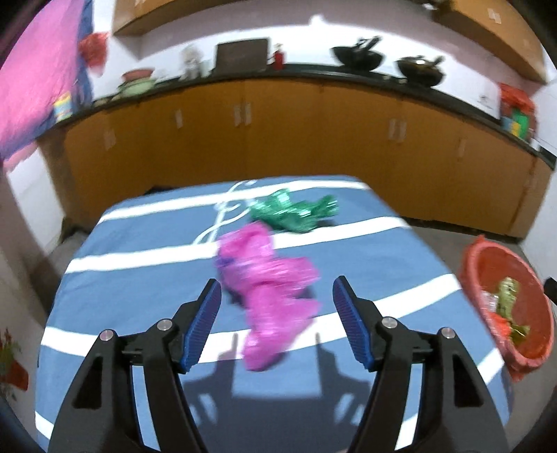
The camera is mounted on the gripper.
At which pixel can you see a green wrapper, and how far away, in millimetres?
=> column 296, row 214, 281 mm
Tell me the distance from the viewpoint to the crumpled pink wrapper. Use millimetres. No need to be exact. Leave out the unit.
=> 164
